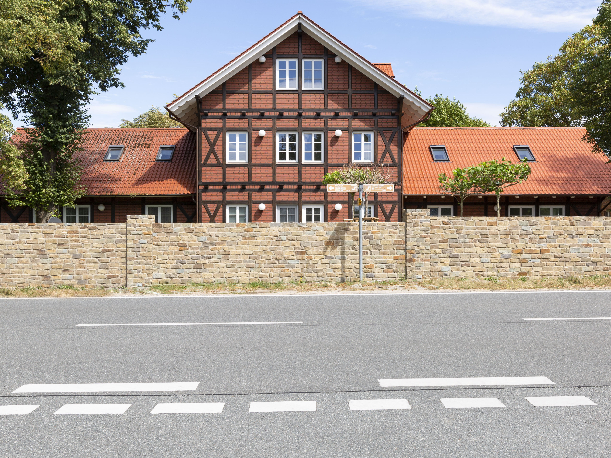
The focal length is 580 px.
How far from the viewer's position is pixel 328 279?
15.9 m

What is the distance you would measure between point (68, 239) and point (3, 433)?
12.3 m

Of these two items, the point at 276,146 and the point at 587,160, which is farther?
the point at 587,160

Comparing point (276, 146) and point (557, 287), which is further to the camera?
point (276, 146)

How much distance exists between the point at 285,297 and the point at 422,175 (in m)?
15.3

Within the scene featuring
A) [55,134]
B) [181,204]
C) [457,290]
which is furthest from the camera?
[181,204]

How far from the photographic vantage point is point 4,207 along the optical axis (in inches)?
1036

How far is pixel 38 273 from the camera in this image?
15.4 meters

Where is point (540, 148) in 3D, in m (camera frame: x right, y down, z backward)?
(11.46, -3.93, -28.53)

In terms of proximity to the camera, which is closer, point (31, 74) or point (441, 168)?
point (31, 74)

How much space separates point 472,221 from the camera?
16244 millimetres

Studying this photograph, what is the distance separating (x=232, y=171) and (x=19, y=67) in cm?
860

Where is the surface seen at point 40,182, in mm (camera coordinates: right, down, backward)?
(-10064, -1780, -21882)

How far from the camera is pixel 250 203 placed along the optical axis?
2375 centimetres

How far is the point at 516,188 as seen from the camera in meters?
25.9

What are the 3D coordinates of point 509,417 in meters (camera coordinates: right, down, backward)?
(1.47, 1.36, -4.20)

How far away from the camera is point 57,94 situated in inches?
852

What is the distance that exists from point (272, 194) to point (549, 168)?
523 inches

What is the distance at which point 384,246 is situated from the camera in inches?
630

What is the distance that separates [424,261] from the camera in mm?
16114

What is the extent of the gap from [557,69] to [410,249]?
26.2m

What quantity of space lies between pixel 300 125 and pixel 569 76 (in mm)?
17504

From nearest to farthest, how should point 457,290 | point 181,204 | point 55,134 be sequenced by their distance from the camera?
point 457,290 → point 55,134 → point 181,204
